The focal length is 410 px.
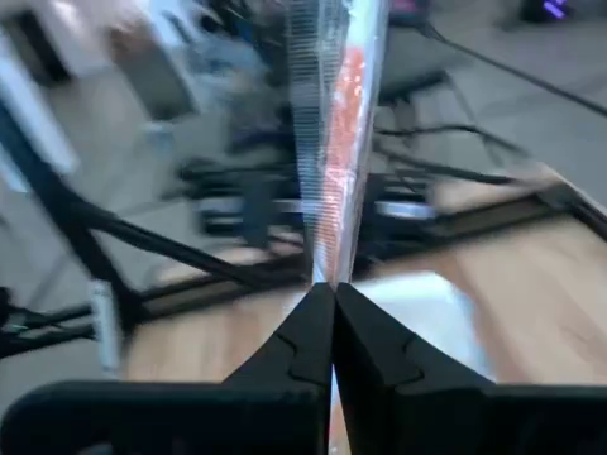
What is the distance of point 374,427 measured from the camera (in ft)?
0.223

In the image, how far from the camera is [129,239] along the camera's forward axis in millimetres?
595

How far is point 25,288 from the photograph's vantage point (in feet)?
8.681

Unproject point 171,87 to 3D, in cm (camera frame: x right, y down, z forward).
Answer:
(-96.8, -102.1, 297.6)

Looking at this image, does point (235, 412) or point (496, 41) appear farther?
point (496, 41)

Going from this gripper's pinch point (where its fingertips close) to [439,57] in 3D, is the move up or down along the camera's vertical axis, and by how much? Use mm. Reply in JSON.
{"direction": "up", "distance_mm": 434}

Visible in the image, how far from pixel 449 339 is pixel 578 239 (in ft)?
0.850

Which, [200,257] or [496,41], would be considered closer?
[200,257]

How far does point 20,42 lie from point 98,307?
5.898 m

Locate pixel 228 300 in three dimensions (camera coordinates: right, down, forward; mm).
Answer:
(-125, 120, 675)

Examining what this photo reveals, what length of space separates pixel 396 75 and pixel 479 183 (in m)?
0.380

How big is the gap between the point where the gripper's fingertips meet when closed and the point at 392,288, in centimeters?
41.8

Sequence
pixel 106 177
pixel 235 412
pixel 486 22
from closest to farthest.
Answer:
pixel 235 412, pixel 106 177, pixel 486 22

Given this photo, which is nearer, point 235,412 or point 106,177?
point 235,412

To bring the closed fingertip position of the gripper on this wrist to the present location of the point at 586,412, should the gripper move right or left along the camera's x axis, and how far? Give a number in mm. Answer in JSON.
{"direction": "right", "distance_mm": 16}

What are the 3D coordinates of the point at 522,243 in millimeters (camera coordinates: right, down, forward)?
(326, 24, 615)

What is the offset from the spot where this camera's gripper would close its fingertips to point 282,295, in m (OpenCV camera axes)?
(-0.042, 0.089, 0.547)

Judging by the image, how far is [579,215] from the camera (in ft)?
2.031

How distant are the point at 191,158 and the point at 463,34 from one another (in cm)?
458.9

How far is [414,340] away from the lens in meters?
0.072

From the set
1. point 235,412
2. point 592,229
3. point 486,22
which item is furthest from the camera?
point 486,22

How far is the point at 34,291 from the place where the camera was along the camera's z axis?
2.602 m

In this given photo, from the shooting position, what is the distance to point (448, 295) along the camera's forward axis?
47.3 cm

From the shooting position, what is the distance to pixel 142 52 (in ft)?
9.569

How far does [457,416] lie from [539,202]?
716mm

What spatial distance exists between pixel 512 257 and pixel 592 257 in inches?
3.78

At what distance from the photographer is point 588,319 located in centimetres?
48.5
